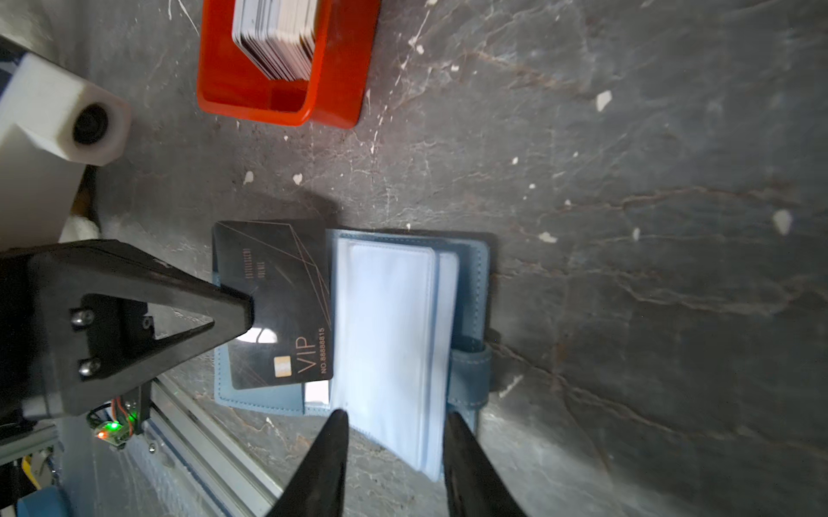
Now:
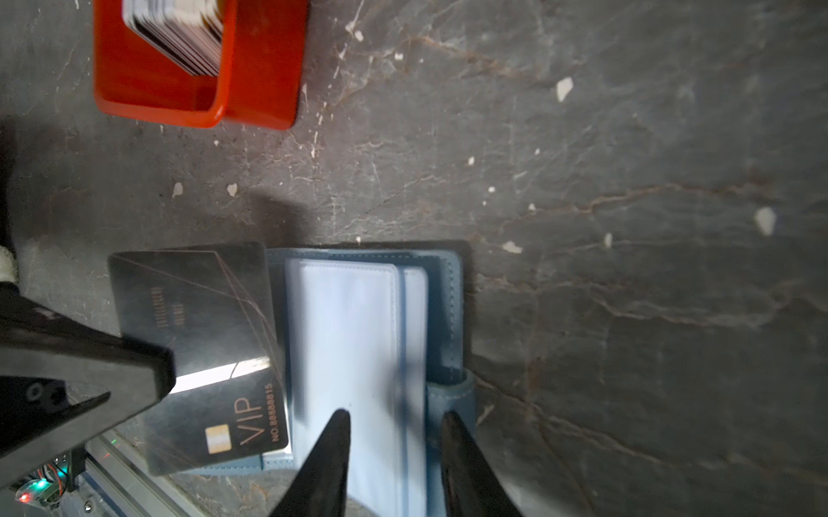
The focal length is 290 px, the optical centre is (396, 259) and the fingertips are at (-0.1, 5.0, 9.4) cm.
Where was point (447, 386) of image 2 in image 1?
[469, 353]
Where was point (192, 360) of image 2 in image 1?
[267, 305]
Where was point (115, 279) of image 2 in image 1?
[218, 241]
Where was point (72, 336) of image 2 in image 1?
[187, 280]
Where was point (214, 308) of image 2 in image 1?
[287, 267]
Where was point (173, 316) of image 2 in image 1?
[257, 270]
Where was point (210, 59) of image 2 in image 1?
[292, 69]
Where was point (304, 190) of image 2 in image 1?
[362, 181]
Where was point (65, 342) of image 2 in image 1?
[184, 283]
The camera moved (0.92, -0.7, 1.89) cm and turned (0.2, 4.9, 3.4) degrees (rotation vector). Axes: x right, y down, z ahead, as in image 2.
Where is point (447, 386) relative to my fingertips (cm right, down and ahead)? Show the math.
Match in image 1: (469, 353)
Lens distortion: small
Corrected for the turn = (469, 353) rotated by (-0.2, -4.9, -3.4) degrees = (449, 349)
Disparity in y = 349 - 386 = -37 px
Pixels from centre = 349 - 259 = 90 px
Depth = (focal length · move down - pixels from centre · move ahead) / disparity = (290 · (-0.7) - 90 · 1.89) / (-37) = (-203 - 170.1) / (-37) = -373.1 / (-37) = 10.1 cm
Right of the camera ≈ 1.8 cm
Down from the camera ≈ 4.2 cm
Offset = (right, down, depth) - fingertips = (1.8, 4.2, 10.1) - (-0.1, 5.0, 9.4) = (1.9, -0.8, 0.7) cm
Between the fingers? maybe
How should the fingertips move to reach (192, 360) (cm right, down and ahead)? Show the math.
Match in image 1: (267, 305)
Lens distortion: small
Corrected for the turn = (267, 305) rotated by (-0.2, -4.9, -3.4) degrees = (239, 317)
Disparity in x = 239 - 192 = 47 px
Pixels from centre = 239 - 396 = -157 px
Depth = (focal length · move right - pixels from centre · move ahead) / disparity = (290 · 0.92 - (-157) · 1.89) / 47 = (266.8 - (-296.73)) / 47 = 563.53 / 47 = 12.0 cm
Right of the camera ≈ -8.4 cm
Down from the camera ≈ 3.9 cm
Offset = (right, down, depth) - fingertips = (-8.4, 3.9, 12.0) - (-0.1, 5.0, 9.4) = (-8.3, -1.1, 2.6) cm
Between the fingers? no
